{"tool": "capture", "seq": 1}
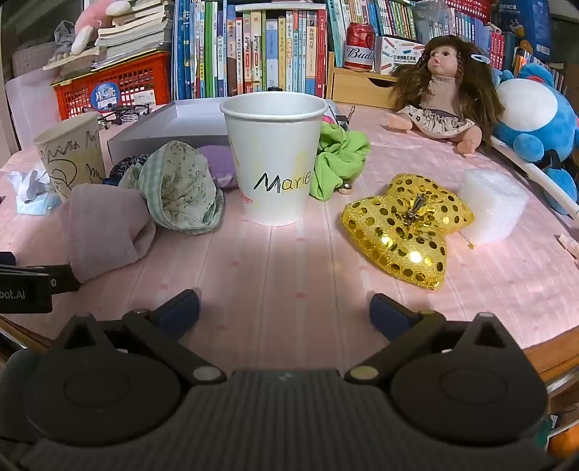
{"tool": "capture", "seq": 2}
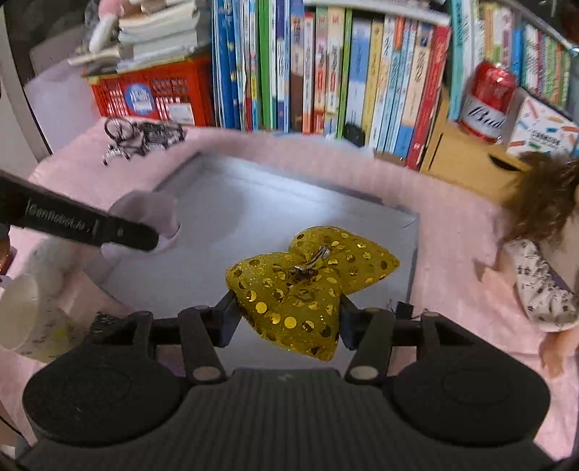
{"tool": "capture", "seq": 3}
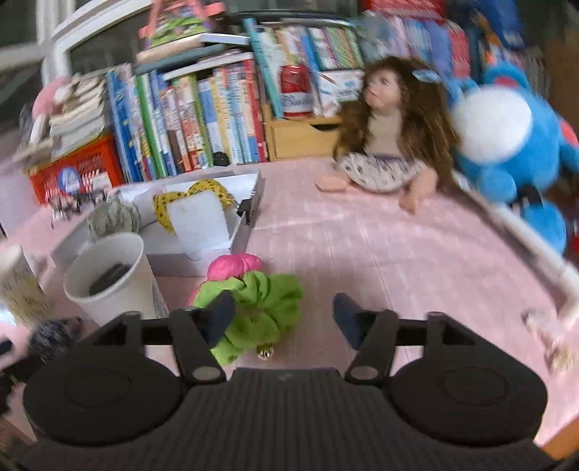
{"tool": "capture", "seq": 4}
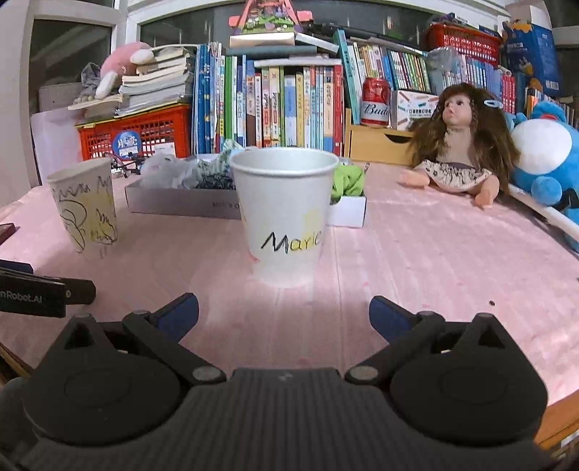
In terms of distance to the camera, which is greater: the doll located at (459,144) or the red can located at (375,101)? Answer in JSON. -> {"result": "red can"}
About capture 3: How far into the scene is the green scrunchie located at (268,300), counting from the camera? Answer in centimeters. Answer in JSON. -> {"result_cm": 18.6}
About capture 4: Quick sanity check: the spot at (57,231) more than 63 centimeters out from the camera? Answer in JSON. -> {"result": false}
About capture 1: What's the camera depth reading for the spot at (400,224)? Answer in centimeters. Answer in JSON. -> {"result_cm": 16.3}
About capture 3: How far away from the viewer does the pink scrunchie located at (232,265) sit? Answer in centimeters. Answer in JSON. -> {"result_cm": 19.4}
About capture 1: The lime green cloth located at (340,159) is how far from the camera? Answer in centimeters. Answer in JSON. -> {"result_cm": 22.3}
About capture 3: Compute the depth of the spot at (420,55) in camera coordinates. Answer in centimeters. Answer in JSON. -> {"result_cm": 45.0}
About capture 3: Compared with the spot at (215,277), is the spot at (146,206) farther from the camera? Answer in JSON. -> {"result": true}
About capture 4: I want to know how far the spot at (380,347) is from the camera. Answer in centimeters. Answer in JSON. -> {"result_cm": 14.2}
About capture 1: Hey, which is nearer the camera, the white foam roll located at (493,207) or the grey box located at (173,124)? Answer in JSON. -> {"result": "white foam roll"}
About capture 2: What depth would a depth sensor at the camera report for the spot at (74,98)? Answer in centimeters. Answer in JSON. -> {"result_cm": 44.5}
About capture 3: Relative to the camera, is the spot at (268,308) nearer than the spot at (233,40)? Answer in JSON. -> {"result": true}
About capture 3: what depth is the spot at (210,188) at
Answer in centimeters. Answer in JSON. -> {"result_cm": 37.3}
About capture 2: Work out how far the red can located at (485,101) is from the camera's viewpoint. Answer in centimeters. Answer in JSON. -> {"result_cm": 24.9}
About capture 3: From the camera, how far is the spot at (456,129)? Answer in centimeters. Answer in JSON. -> {"result_cm": 29.4}
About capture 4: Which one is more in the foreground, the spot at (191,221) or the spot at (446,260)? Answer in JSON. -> {"result": "spot at (446,260)"}
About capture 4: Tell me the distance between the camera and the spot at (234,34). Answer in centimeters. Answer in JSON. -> {"result_cm": 55.7}
